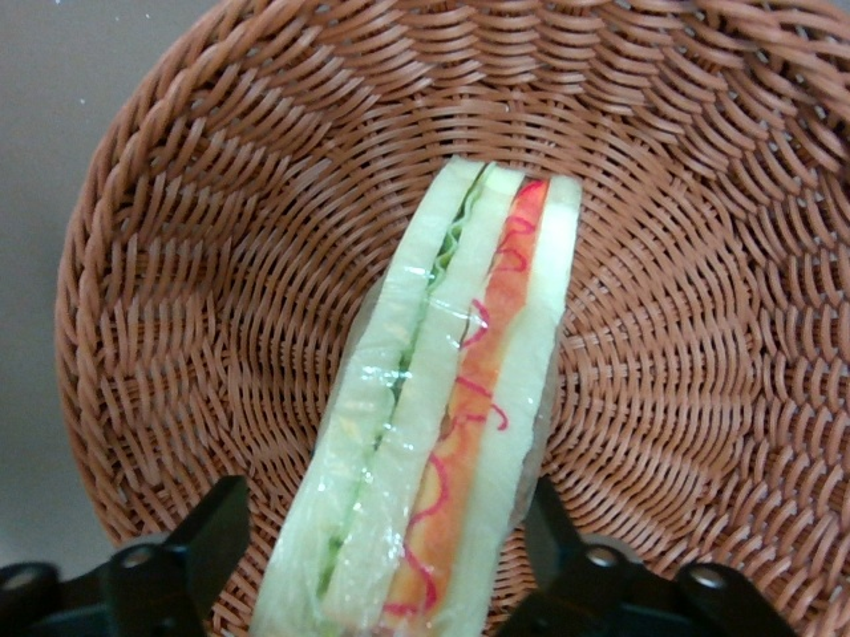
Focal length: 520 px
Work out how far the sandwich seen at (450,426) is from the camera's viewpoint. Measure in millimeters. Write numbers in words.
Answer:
one hundred twenty-four millimetres
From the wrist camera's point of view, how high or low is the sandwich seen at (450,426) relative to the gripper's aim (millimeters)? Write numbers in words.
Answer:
up thirty-four millimetres
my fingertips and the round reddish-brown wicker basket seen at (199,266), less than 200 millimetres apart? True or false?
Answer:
true
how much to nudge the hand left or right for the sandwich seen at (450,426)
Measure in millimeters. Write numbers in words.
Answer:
right seventeen millimetres
